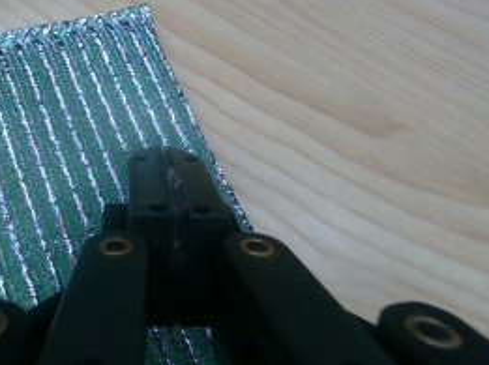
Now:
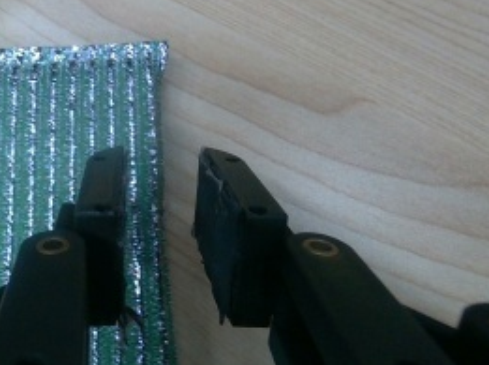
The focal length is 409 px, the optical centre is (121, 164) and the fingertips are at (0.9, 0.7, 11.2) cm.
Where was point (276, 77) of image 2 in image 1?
[327, 100]
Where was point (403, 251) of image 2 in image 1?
[456, 262]
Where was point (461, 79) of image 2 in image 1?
[475, 117]
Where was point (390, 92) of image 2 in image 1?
[424, 123]
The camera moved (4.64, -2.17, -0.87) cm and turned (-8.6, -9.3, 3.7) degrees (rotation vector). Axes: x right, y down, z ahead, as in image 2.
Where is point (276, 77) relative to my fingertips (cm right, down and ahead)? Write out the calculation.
In image 1: (327, 100)
Lens distortion: small
With the camera's turn undone = (327, 100) rotated by (8.6, 9.3, -3.7) degrees = (422, 7)
Shift in x = 422 - 276 = 146 px
Pixels from centre = 422 - 121 = 301 px
Depth = (focal length * move right - pixels from centre * move ahead) / shift = (409 * 4.64 - 301 * (-0.87)) / 146 = (1897.76 - (-261.87)) / 146 = 2159.63 / 146 = 14.8 cm
Right of the camera = (x - centre x) * depth / focal length = (276 - 121) * 14.8 / 409 = 5.6 cm
Down from the camera = (y - centre y) * depth / focal length = (77 - 164) * 14.8 / 409 = -3.1 cm
From the fingertips = (right, down, depth) - fingertips = (5.6, -3.1, 14.8) - (0.9, 0.7, 11.2) = (4.7, -3.8, 3.6) cm
Between the fingers? no
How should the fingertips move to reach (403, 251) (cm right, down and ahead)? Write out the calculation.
In image 1: (456, 262)
Lens distortion: small
With the camera's turn undone = (456, 262) rotated by (8.6, 9.3, -3.7) degrees = (580, 183)
Shift in x = 580 - 403 = 177 px
Pixels from centre = 580 - 121 = 459 px
Depth = (focal length * move right - pixels from centre * move ahead) / shift = (409 * 4.64 - 459 * (-0.87)) / 177 = (1897.76 - (-399.33)) / 177 = 2297.09 / 177 = 13.0 cm
Right of the camera = (x - centre x) * depth / focal length = (403 - 121) * 13.0 / 409 = 9.0 cm
Down from the camera = (y - centre y) * depth / focal length = (251 - 164) * 13.0 / 409 = 2.8 cm
From the fingertips = (right, down, depth) - fingertips = (9.0, 2.8, 13.0) - (0.9, 0.7, 11.2) = (8.1, 2.1, 1.8) cm
Between the fingers? no
